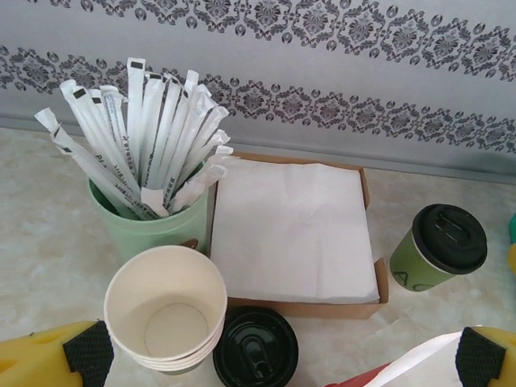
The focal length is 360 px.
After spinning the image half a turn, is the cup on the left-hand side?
yes

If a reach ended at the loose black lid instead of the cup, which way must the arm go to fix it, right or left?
right

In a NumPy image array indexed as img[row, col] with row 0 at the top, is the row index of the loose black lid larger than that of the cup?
yes

